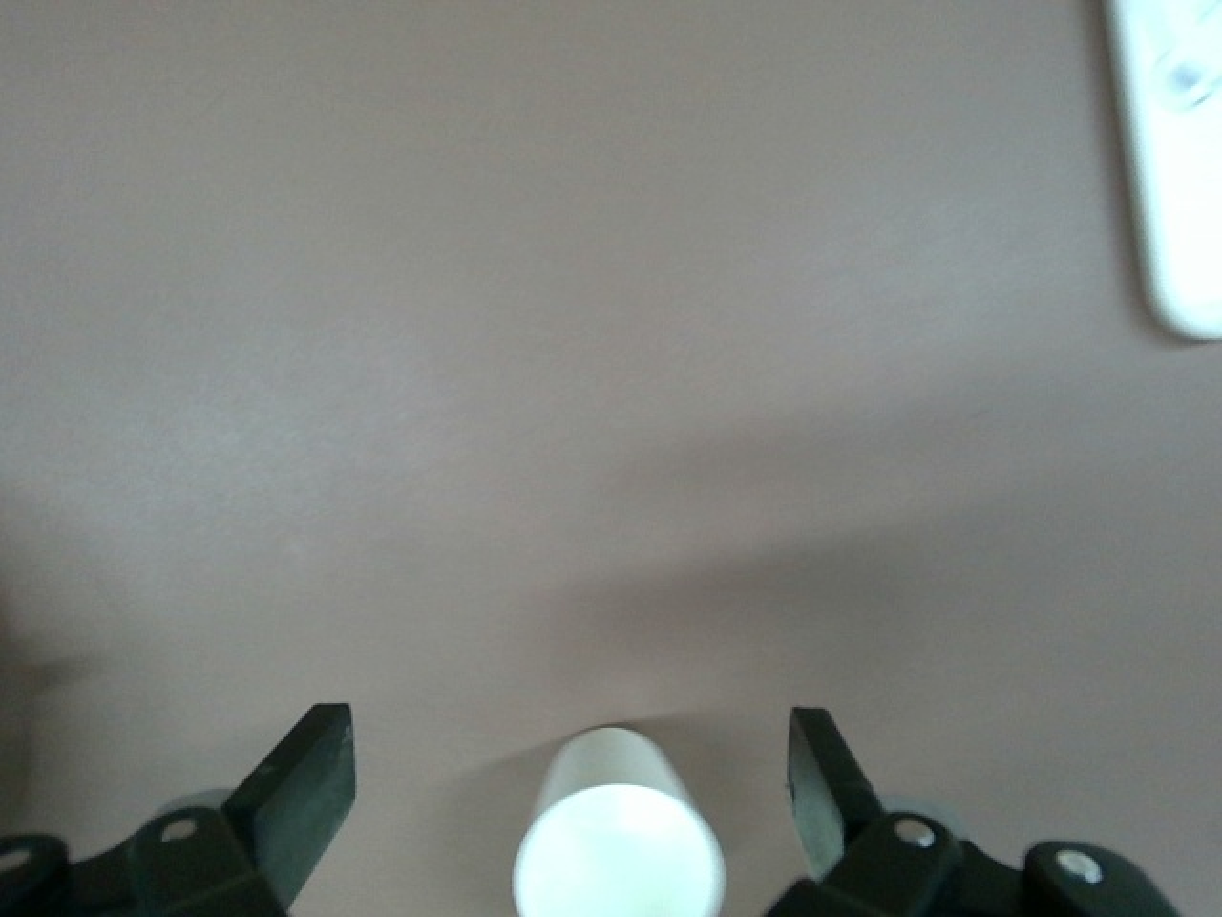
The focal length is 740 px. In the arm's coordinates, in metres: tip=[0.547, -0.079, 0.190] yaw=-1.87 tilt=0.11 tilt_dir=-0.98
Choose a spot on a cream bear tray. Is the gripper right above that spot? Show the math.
Cream bear tray: at (1175, 172)
Where the gripper would land: (570, 593)
Offset right in the image ≈ 0.309 m
Offset up in the image ≈ 0.204 m
Image right, in the arm's axes = (cos(yaw), sin(yaw)) = (cos(-1.87), sin(-1.87)) = (-0.295, -0.956)
Image up, in the arm's axes = (-sin(yaw), cos(yaw)) = (0.956, -0.295)
Move = offset right × image right + offset up × image up = 0.309 × (-0.295, -0.956) + 0.204 × (0.956, -0.295) = (0.104, -0.356) m
Target = tip + move = (0.547, -0.079) + (0.104, -0.356) = (0.651, -0.435) m
Length of the move = √(0.104² + (-0.356)²) = 0.371 m
Lined up (within 0.02 m)? 0.371 ≥ 0.02, so no
